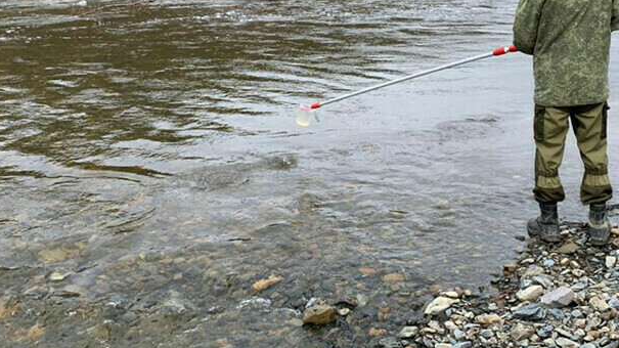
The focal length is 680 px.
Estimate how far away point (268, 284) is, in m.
4.805
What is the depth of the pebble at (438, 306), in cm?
444.5
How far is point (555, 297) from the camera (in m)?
4.379
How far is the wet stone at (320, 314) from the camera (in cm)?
433.2
